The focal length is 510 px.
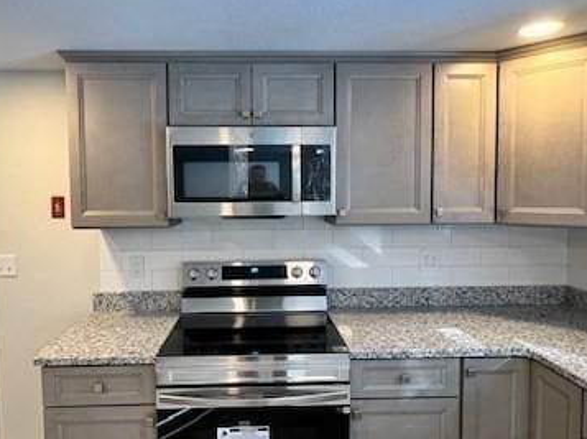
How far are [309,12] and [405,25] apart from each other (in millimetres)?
416

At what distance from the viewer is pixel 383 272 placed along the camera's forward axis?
2.72m

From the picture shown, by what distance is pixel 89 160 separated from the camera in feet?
7.45

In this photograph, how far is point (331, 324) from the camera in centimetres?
238

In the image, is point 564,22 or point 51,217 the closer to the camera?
point 564,22

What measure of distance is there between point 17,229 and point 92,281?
480 mm

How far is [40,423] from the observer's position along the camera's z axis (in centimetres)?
271

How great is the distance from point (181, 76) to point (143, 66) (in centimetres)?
17

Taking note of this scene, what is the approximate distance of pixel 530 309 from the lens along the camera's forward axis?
8.74 ft

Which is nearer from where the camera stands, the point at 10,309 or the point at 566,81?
the point at 566,81

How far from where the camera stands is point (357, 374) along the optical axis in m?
2.04

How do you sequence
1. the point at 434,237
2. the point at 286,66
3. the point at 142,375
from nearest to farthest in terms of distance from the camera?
the point at 142,375
the point at 286,66
the point at 434,237

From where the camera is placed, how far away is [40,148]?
2616mm

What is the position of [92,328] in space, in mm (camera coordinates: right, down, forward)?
(-922, 496, 2299)

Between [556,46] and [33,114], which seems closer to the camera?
[556,46]

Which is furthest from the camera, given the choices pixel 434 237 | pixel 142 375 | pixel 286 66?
pixel 434 237

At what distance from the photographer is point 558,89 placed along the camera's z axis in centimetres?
222

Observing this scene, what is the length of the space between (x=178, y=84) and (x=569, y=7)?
156cm

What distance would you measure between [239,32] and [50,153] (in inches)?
51.0

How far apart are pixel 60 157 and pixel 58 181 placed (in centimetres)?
13

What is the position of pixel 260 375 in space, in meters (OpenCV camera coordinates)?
(-0.13, 0.60, 1.97)

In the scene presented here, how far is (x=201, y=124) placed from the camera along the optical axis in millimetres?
2286

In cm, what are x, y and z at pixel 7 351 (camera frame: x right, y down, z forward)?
(-153, 70, 267)
